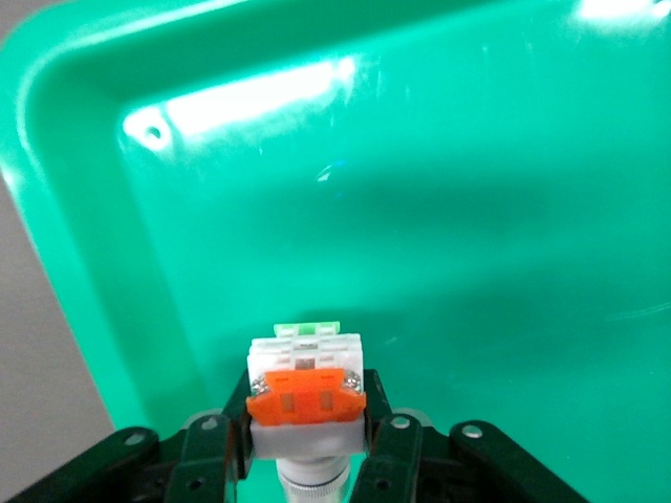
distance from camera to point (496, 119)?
I'd estimate 14.8 centimeters.
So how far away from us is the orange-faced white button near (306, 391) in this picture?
That's 11.9 centimeters.
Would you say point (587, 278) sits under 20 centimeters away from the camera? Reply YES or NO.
YES
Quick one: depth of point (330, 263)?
I'd estimate 16.4 centimeters.
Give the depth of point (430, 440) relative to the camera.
11.5 centimeters or so.
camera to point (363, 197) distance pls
Roughly 15.7 centimeters from the viewpoint.
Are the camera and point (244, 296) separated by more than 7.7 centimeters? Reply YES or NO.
YES
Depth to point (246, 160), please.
The camera is 15.4 centimeters from point (246, 160).
